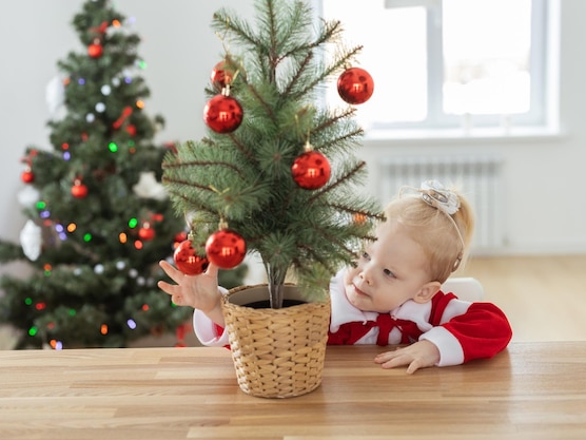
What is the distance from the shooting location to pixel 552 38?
5.43 m

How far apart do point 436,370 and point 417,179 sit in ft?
14.3

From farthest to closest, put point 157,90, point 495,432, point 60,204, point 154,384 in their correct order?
point 157,90 → point 60,204 → point 154,384 → point 495,432

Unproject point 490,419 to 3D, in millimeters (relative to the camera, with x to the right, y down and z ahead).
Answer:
(273, 275, 1062)

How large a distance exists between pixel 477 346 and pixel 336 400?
0.29m

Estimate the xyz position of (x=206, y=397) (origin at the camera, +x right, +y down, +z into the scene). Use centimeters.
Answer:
(-13, 27, 117)

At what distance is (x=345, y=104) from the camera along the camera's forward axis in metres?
1.15

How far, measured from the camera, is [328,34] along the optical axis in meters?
1.14

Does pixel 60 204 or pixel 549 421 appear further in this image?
pixel 60 204

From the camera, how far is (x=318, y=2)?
5632mm

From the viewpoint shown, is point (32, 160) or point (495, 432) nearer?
point (495, 432)

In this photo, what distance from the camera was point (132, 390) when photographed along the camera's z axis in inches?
47.3

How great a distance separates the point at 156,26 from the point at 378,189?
75.1 inches

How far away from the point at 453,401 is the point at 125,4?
4.57 meters

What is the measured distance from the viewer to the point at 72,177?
324 centimetres

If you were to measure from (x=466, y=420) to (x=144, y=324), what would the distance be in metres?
2.33

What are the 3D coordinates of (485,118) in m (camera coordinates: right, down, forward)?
(1.43, -0.75, 5.70)

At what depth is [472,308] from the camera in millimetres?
1478

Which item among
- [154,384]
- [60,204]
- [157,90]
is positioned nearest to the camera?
[154,384]

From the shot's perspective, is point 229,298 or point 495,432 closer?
point 495,432

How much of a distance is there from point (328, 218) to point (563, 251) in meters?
4.76

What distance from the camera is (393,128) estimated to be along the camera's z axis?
229 inches

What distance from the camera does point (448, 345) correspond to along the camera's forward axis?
4.19ft
